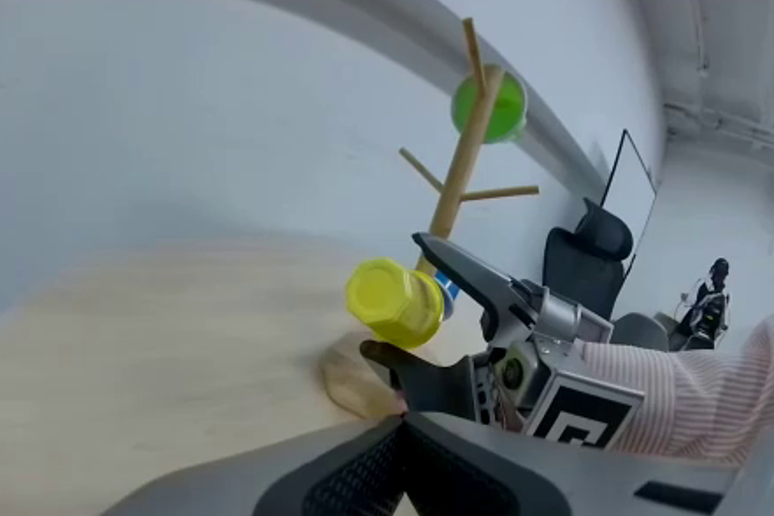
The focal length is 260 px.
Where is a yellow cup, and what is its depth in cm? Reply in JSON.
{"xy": [395, 301], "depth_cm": 17.4}
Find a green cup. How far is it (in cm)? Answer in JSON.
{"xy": [508, 116], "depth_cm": 20.9}
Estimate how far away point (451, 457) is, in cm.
7.4
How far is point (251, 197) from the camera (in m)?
0.634
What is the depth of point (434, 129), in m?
0.836
